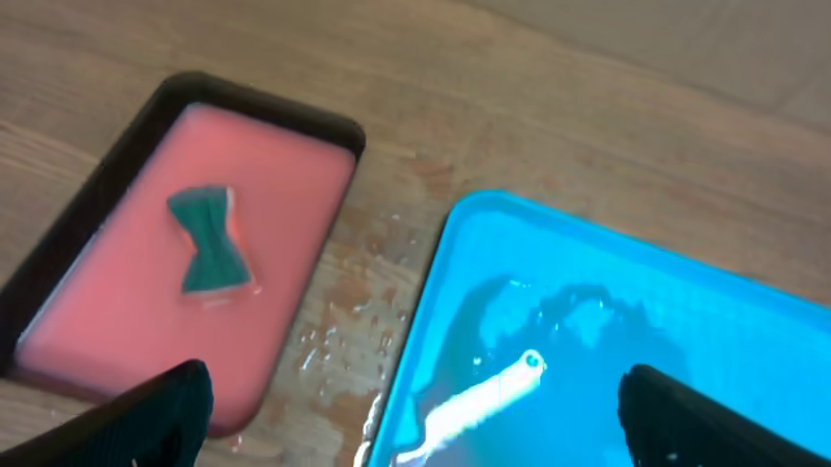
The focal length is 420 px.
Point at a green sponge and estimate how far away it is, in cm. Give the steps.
Position in the image: (209, 240)
Edges: (200, 187), (217, 289)
Apparent size = sqrt((217 - 200)**2 + (289 - 187)**2) = 103 px
True size ~ 8.3 cm
Depth = focal length * true size / apparent size = 420 * 8.3 / 103 = 33.8 cm
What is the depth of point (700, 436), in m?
0.070
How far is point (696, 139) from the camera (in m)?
0.491
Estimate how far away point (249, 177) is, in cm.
37.5
